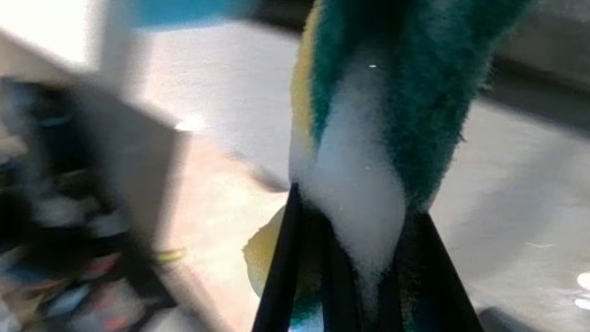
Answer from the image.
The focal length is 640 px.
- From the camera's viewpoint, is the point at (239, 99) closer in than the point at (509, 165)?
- Nope
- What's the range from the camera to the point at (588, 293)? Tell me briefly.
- The point at (588, 293) has a depth from the camera of 31.6cm.
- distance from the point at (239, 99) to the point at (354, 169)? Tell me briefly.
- Going straight from the point at (239, 99) to the point at (354, 169) covers 40.2cm.
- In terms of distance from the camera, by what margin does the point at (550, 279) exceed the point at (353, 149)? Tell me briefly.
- The extra depth of the point at (550, 279) over the point at (353, 149) is 23.3cm.
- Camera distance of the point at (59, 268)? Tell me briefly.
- Relative to the camera, the point at (59, 268) sits at a depth of 61.5cm.
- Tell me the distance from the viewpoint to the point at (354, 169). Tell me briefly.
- The point at (354, 169) appears at a camera distance of 9.6cm.
